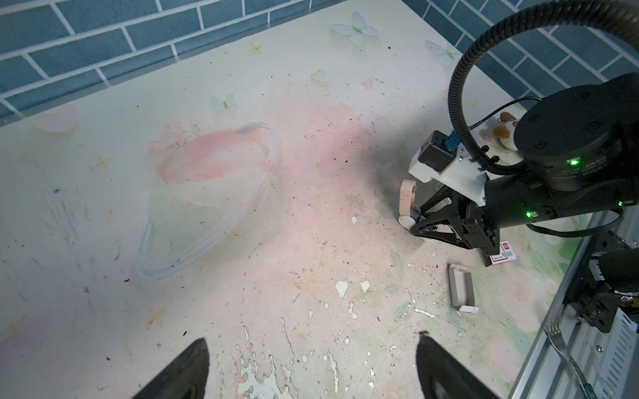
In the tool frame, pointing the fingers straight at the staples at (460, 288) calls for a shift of 23.1 centimetres to the right and 15.5 centimetres down.
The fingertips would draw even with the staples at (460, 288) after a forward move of 19.6 centimetres.
